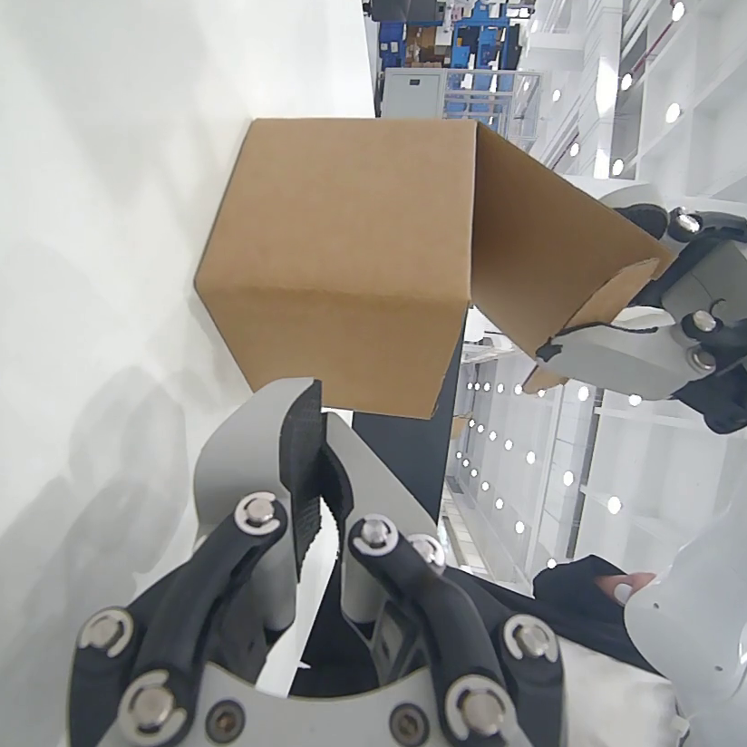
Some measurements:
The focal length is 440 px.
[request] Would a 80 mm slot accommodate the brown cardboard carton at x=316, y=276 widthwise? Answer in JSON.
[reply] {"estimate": false}
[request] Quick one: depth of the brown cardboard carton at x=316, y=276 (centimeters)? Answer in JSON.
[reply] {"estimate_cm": 12.7}
